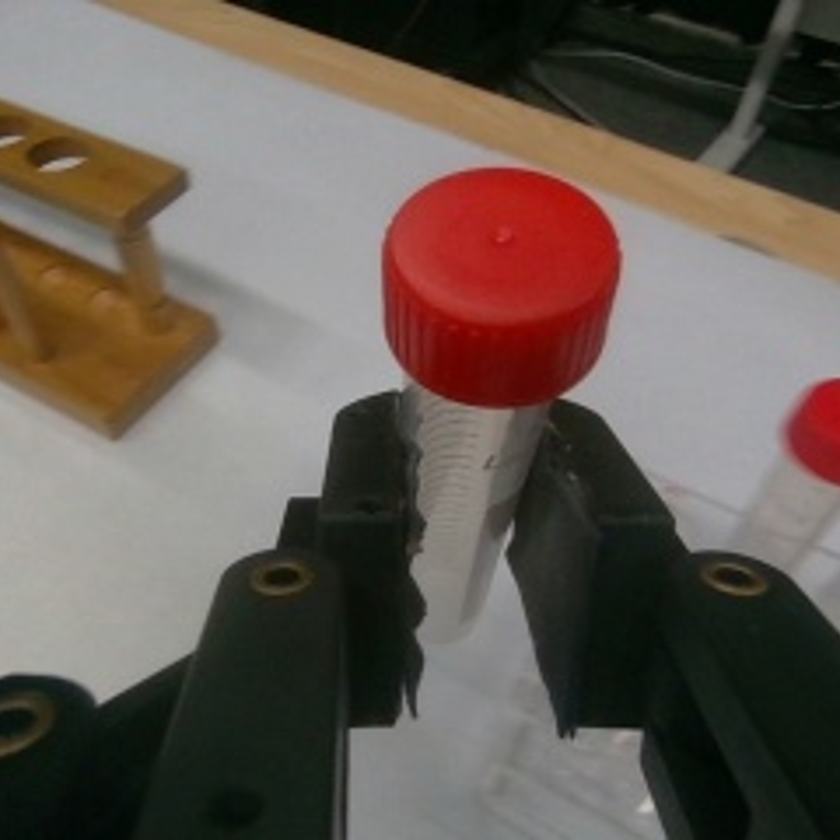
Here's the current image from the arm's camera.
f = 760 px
How far off is the wooden tube rack at 75,327 from whoever took this picture? Answer in a sentence.
It's 318 millimeters away.

Tell me the width of the red cap at 498,243 in the real world. Answer in a sentence.
I'd say 18 millimeters.

